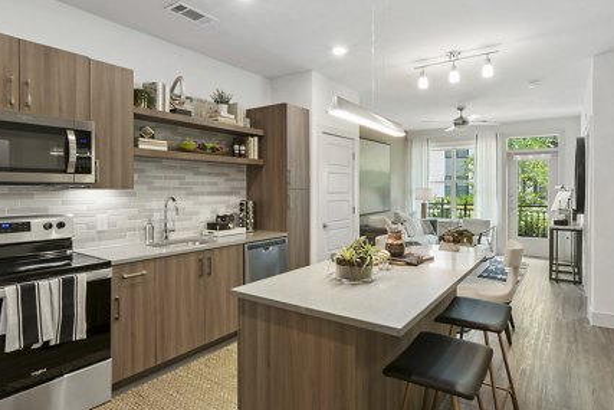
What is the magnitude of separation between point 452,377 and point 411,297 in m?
0.37

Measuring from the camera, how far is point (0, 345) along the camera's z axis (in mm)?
2132

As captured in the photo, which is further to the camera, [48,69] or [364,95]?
[364,95]

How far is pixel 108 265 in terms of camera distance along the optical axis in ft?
8.43

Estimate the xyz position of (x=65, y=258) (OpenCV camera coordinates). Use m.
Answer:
(-1.65, 0.36, 2.69)

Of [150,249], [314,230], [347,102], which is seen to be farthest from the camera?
[314,230]

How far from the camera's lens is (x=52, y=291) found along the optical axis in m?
2.28

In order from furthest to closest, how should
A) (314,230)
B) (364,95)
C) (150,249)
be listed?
(364,95)
(314,230)
(150,249)

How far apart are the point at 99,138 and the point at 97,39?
942 mm

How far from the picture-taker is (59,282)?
2317mm

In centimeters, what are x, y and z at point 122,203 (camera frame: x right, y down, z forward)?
(-156, -2, 330)

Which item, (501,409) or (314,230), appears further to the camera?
(314,230)

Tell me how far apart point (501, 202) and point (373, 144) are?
3.01 m

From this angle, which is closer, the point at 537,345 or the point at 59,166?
the point at 59,166

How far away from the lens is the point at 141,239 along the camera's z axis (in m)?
3.45

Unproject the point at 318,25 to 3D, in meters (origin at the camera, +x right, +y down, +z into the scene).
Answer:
(0.11, -1.55, 3.17)

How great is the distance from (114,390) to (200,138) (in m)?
2.30

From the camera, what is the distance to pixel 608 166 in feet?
11.8

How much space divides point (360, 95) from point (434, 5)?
8.95 feet

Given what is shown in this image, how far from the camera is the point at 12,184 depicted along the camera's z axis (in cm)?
243

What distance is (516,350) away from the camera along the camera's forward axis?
3.21 meters

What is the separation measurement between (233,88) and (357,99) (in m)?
1.98

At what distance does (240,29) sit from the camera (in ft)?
10.8
